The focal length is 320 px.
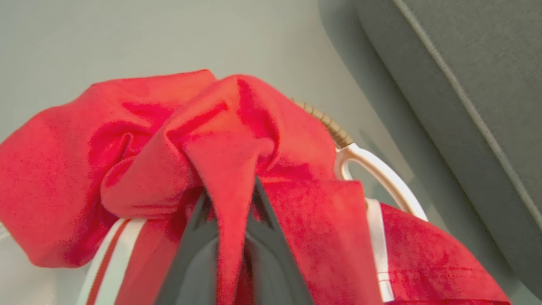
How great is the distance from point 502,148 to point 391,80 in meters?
0.19

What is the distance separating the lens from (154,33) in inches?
14.03

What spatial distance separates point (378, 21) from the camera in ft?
1.40

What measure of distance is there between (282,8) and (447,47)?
21.3 centimetres

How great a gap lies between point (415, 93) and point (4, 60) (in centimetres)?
47.1

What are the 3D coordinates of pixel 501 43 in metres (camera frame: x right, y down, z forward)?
(0.217, -0.103, 0.327)

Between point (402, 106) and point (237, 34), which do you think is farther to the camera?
point (402, 106)

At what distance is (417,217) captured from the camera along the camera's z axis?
21.4 centimetres

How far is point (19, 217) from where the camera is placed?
0.12m

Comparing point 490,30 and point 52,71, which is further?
point 490,30

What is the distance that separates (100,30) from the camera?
0.33 metres

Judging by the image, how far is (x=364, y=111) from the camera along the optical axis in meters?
0.47

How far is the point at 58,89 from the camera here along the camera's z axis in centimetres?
29.0

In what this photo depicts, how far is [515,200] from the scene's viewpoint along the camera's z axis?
0.38 meters

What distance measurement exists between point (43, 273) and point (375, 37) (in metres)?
0.46

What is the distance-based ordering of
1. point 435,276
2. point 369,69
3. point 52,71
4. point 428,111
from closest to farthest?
point 435,276
point 52,71
point 428,111
point 369,69

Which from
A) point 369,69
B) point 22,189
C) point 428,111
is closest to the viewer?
point 22,189

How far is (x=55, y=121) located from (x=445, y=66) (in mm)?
384

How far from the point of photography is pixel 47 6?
30.9cm

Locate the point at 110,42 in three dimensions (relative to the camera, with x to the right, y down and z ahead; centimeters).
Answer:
(-17.5, -12.2, 32.9)

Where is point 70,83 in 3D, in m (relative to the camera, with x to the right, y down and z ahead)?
(-0.202, -0.071, 0.298)

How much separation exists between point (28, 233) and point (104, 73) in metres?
0.23

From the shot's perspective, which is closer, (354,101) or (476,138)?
(476,138)
